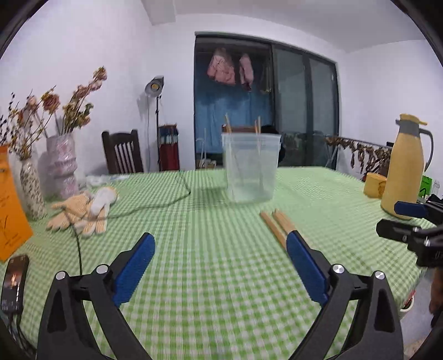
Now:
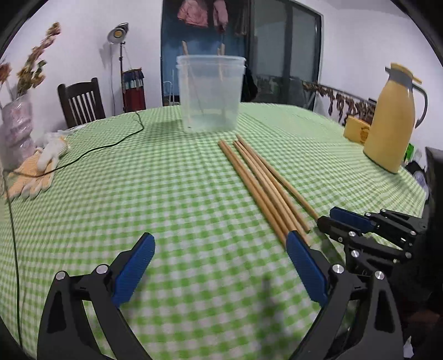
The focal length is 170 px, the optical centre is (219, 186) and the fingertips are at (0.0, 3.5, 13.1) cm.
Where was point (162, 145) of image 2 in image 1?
[212, 213]
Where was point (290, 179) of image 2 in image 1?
[319, 244]
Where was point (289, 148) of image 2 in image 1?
[317, 215]
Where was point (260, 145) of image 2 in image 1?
[293, 214]
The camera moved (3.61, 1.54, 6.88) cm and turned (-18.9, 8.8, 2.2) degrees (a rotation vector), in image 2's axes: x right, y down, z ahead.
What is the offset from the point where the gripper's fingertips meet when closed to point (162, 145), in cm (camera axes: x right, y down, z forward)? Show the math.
In image 1: (212, 213)
Lens distortion: too large to triangulate
Depth by eye ≈ 31.0 cm
Right of the camera ≈ -10.9 cm
Down from the camera ≈ -8.0 cm
From the fingertips = (right, down, depth) − fingertips = (-10.9, -8.0, 31.0) − (0.0, 3.5, 13.1) = (-10.9, -11.5, 17.9) cm
Between the fingers? no
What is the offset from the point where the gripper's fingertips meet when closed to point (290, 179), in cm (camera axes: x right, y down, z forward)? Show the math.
In image 1: (319, 244)
Lens distortion: too large to triangulate
Depth by eye ≈ 23.4 cm
Right of the camera ≈ 10.5 cm
Down from the camera ≈ -1.0 cm
From the fingertips = (right, down, depth) − fingertips = (10.5, -1.0, 23.4) − (0.0, 3.5, 13.1) = (10.5, -4.5, 10.3) cm
Between the fingers? no
